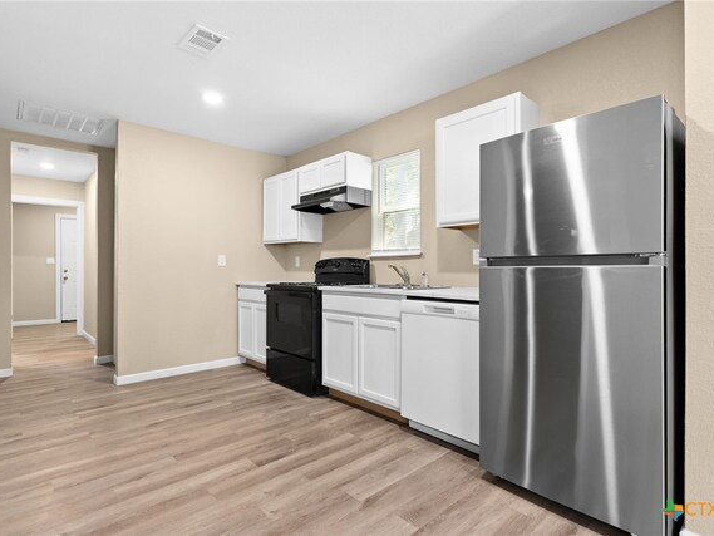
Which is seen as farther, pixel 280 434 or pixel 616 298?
pixel 280 434

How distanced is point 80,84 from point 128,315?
79.4 inches

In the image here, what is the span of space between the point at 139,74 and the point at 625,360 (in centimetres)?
349

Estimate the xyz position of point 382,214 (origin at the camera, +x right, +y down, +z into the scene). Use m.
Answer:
(0.24, -0.51, 3.81)

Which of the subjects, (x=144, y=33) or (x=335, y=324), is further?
(x=335, y=324)

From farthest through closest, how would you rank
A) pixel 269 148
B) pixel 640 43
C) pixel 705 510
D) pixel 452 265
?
1. pixel 269 148
2. pixel 452 265
3. pixel 640 43
4. pixel 705 510

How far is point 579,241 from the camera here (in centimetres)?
166

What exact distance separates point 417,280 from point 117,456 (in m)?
2.39

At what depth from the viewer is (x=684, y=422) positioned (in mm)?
1563

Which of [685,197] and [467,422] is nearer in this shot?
[685,197]

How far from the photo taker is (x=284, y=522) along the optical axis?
1.74m

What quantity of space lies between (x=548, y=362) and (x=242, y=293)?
356 cm

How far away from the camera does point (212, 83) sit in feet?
10.3

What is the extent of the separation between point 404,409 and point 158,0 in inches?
109

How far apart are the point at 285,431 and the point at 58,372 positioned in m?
3.17

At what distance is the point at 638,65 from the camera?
7.26ft

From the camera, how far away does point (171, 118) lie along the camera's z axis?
386cm

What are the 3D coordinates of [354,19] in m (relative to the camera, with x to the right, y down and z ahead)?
(-0.01, -1.42, 2.31)

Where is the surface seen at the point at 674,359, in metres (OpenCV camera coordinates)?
(1.24, 0.36, 1.54)

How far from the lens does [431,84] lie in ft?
10.1

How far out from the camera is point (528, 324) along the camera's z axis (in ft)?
5.95

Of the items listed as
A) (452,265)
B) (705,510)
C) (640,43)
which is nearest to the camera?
(705,510)

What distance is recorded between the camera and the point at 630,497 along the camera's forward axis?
4.99 ft
